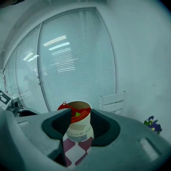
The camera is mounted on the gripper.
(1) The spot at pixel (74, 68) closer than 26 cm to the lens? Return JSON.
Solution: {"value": false}
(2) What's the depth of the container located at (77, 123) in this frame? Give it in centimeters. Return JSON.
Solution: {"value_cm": 15.7}
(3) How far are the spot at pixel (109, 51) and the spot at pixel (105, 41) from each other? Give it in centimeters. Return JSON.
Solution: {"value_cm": 14.2}
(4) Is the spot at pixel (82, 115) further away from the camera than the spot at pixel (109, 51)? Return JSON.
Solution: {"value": false}
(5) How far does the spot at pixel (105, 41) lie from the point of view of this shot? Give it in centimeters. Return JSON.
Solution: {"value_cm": 49.7}
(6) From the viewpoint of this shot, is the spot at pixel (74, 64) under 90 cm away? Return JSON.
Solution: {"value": true}
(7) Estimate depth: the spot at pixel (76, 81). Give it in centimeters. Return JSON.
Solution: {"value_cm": 62.4}
